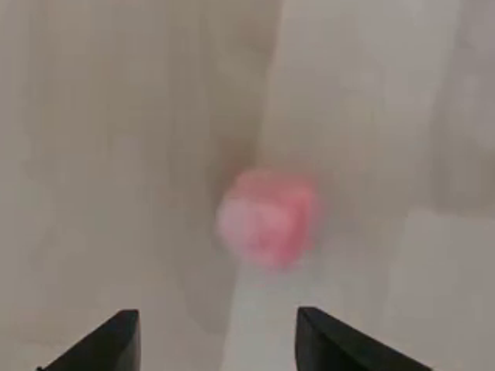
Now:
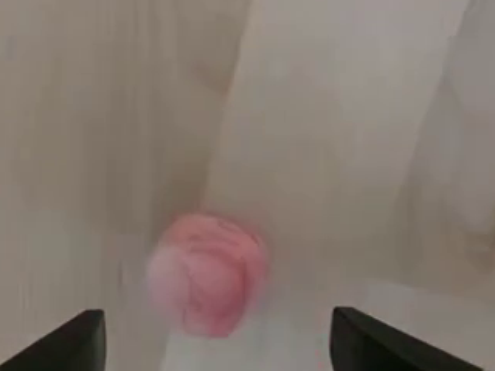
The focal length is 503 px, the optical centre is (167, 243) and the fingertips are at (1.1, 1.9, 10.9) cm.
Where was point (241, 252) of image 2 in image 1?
[294, 198]
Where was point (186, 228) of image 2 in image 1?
[247, 183]
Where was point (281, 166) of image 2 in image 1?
[322, 119]
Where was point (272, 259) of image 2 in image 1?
[323, 197]
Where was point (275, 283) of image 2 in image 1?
[327, 218]
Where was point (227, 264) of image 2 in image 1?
[283, 210]
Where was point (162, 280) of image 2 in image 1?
[228, 228]
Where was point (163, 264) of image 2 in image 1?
[229, 215]
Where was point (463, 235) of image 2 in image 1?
[487, 161]
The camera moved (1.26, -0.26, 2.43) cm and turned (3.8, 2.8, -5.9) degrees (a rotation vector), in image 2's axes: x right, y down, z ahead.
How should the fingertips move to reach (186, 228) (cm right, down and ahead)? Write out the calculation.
Match in image 1: (247, 183)
Lens distortion: small
Corrected for the turn = (247, 183) rotated by (-3.8, -2.8, 5.9) degrees = (226, 224)
Parallax in x = 226 - 186 = 40 px
Pixels from centre = 226 - 167 = 59 px
Depth = (focal length * move right - pixels from centre * move ahead) / parallax = (503 * 1.26 - 59 * 2.43) / 40 = (633.78 - 143.37) / 40 = 490.41 / 40 = 12.3 cm
Right of the camera = (x - centre x) * depth / focal length = (186 - 167) * 12.3 / 503 = 0.5 cm
Down from the camera = (y - centre y) * depth / focal length = (228 - 243) * 12.3 / 503 = -0.4 cm
From the fingertips = (right, down, depth) - fingertips = (0.5, -0.4, 12.3) - (1.1, 1.9, 10.9) = (-0.6, -2.3, 1.4) cm
Between the fingers? no
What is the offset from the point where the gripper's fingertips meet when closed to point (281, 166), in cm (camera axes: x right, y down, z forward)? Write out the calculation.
Match in image 1: (322, 119)
Lens distortion: small
Corrected for the turn = (322, 119) rotated by (-3.8, -2.8, 5.9) degrees = (304, 170)
Parallax in x = 304 - 281 = 23 px
Pixels from centre = 304 - 167 = 137 px
Depth = (focal length * move right - pixels from centre * move ahead) / parallax = (503 * 1.26 - 137 * 2.43) / 23 = (633.78 - 332.91) / 23 = 300.87 / 23 = 13.1 cm
Right of the camera = (x - centre x) * depth / focal length = (281 - 167) * 13.1 / 503 = 3.0 cm
Down from the camera = (y - centre y) * depth / focal length = (166 - 243) * 13.1 / 503 = -2.0 cm
From the fingertips = (right, down, depth) - fingertips = (3.0, -2.0, 13.1) - (1.1, 1.9, 10.9) = (1.9, -3.9, 2.2) cm
Between the fingers? no
